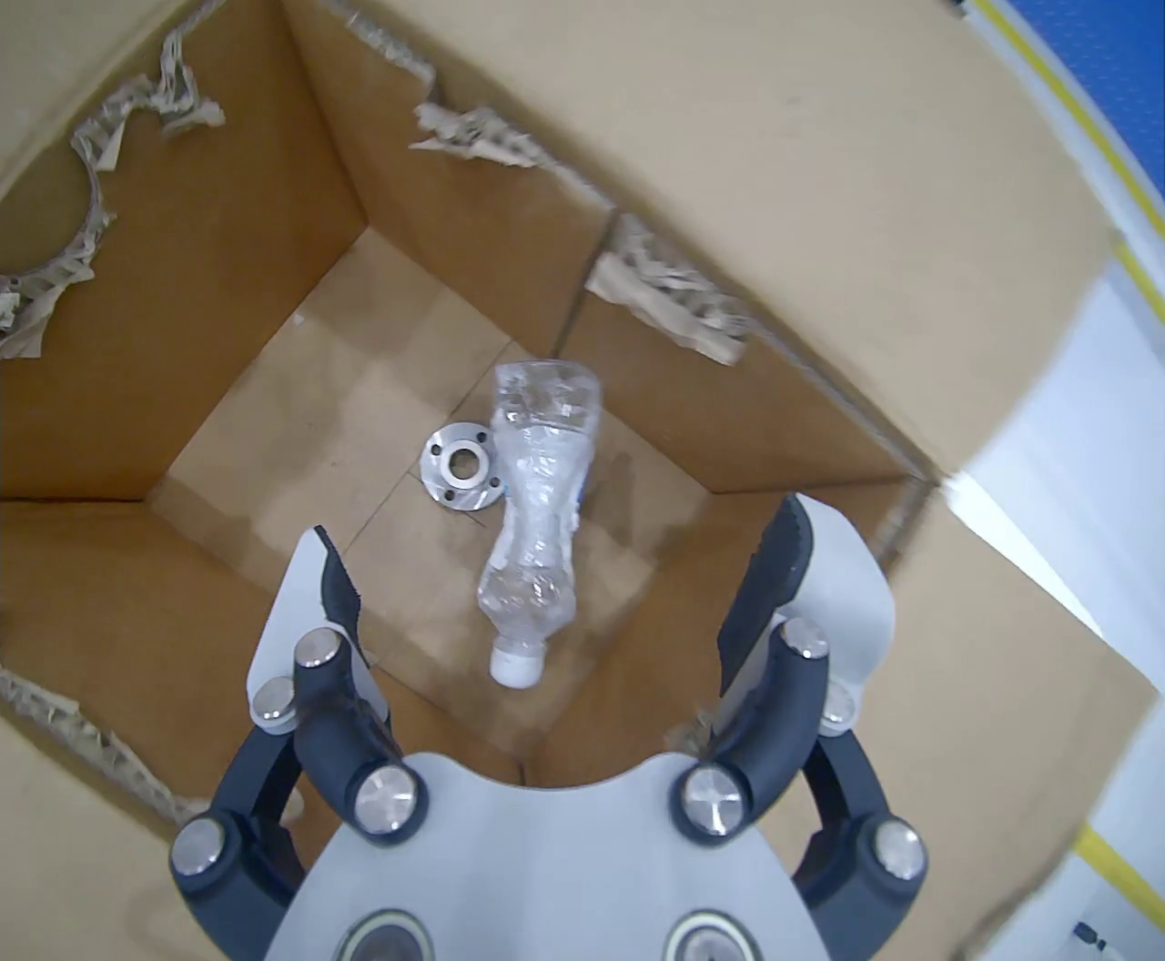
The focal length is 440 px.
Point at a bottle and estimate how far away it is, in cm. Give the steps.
Pixel: (548, 405)
Edges: (524, 687), (550, 360)
Apparent size = sqrt((550 - 524)^2 + (687 - 360)^2) = 328 px
Physical size: about 18.7 cm
Distance from the camera = focal length * physical size / apparent size = 440 * 18.7 / 328 = 25.1 cm
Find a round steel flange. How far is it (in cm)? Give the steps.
Pixel: (459, 461)
Edges: (449, 424), (469, 510)
Apparent size = sqrt((469 - 449)^2 + (510 - 424)^2) = 88 px
Physical size: about 5.7 cm
Distance from the camera = focal length * physical size / apparent size = 440 * 5.7 / 88 = 28.5 cm
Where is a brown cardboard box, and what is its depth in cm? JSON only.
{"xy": [856, 171], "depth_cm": 14.1}
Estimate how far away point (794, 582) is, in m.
0.08
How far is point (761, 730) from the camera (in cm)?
6.6
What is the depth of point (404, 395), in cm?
28.5
